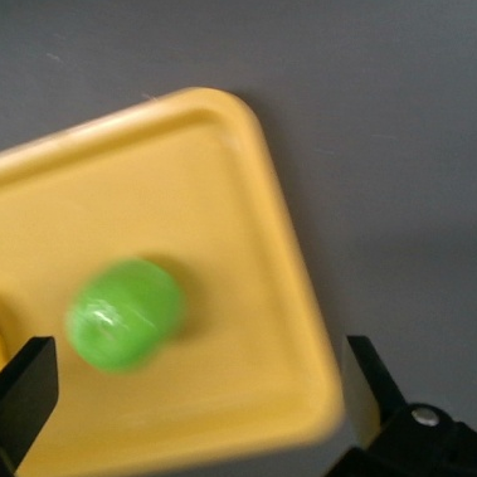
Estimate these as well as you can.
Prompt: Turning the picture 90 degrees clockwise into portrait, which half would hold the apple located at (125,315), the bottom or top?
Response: top

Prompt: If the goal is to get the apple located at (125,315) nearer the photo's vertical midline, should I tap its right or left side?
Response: left

